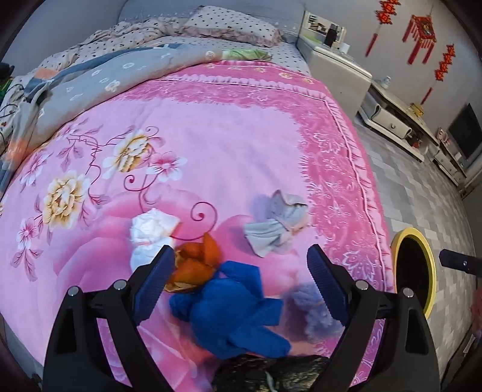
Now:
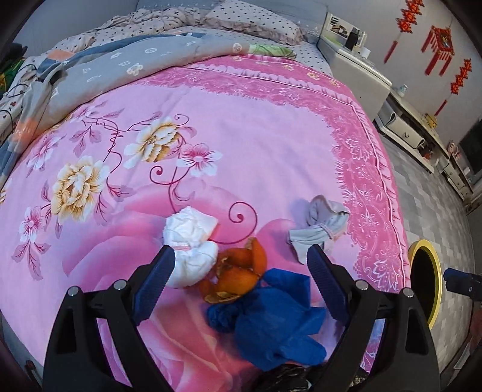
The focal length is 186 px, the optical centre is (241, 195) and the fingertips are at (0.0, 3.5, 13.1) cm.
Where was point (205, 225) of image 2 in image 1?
[166, 224]
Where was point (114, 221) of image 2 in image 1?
[94, 225]
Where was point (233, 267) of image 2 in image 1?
[188, 259]
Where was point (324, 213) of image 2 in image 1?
[281, 206]
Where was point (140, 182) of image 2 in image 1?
[116, 191]
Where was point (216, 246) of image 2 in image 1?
[174, 241]
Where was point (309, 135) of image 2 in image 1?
[274, 134]
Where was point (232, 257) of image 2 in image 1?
[185, 250]
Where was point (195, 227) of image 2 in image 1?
[156, 226]
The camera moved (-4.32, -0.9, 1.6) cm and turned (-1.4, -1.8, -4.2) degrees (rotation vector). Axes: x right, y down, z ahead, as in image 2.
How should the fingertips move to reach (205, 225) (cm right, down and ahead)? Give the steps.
Match in image 1: (166, 224)
Lens distortion: too large to triangulate
Estimated depth ≈ 18.3 cm
Right of the camera ≈ -3.7 cm
Down from the camera ≈ 3.0 cm
From the fingertips = (right, down, depth) - fingertips = (-3.7, 3.0, 18.3) - (0.0, 3.5, 13.1) = (-3.7, -0.5, 5.2) cm
Between the fingers? no
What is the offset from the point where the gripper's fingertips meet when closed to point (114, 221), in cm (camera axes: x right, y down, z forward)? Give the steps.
Match in image 1: (94, 225)
Lens distortion: too large to triangulate
Estimated depth ≈ 17.8 cm
Right of the camera ≈ -14.9 cm
Down from the camera ≈ 3.0 cm
From the fingertips = (right, down, depth) - fingertips = (-14.9, 3.0, 17.8) - (0.0, 3.5, 13.1) = (-14.9, -0.5, 4.7) cm
Between the fingers? no
